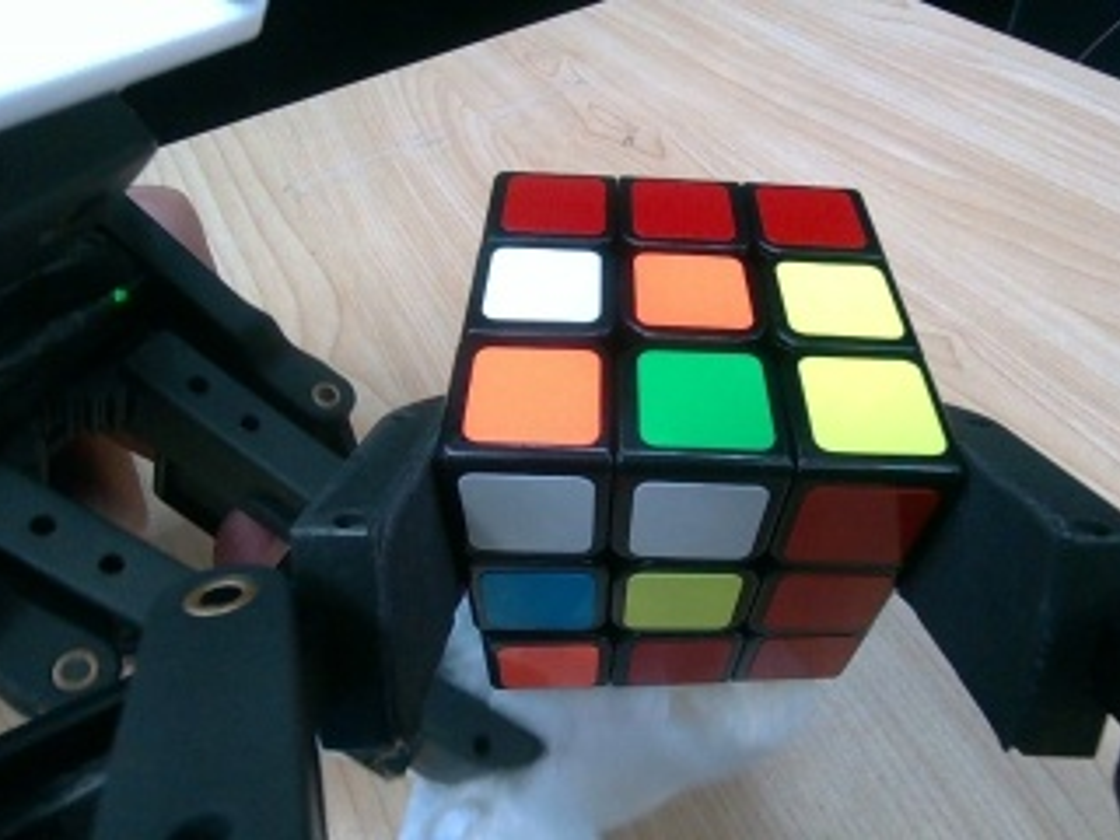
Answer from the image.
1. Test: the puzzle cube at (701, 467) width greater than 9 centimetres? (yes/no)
No.
